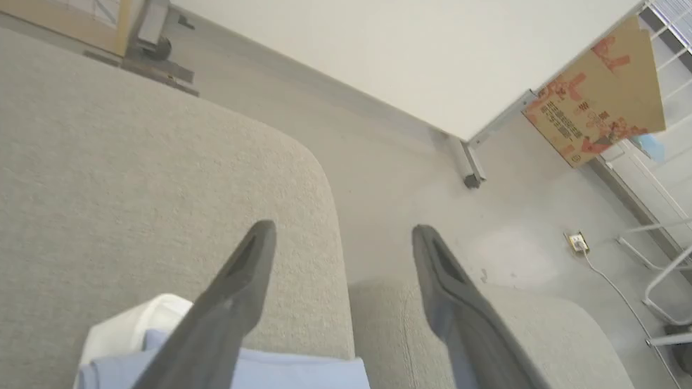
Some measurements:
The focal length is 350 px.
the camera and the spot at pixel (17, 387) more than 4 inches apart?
yes
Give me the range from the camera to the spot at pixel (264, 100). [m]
1.004
